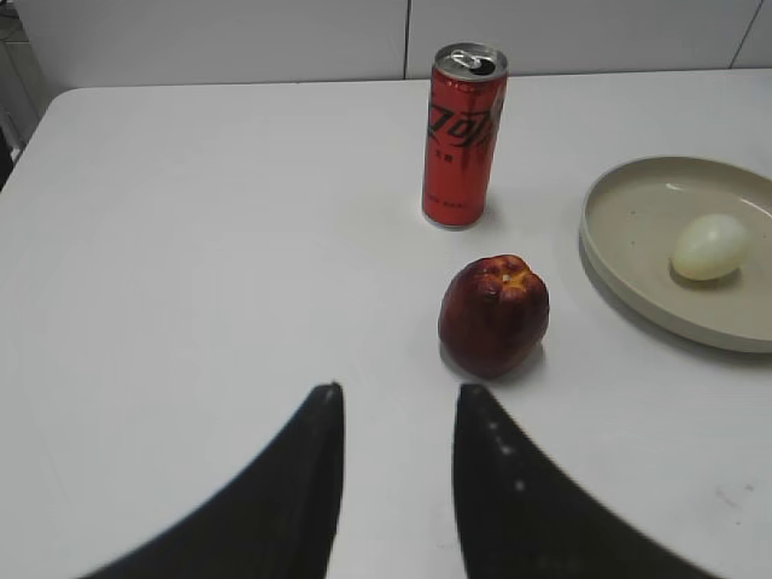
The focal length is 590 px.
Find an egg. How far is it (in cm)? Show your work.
Location: (708, 246)
Edges: (705, 282), (715, 214)
Size in the image = √((715 - 705)² + (282 - 214)²) = 69 px
True size ≈ 4.9 cm
Distance = focal length · true size / size in the image = 590 · 4.9 / 69 = 41.9 cm
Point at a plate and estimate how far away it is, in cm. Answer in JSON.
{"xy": [616, 259], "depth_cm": 44.6}
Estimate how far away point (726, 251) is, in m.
0.409
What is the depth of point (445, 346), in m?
0.374
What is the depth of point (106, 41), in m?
0.611
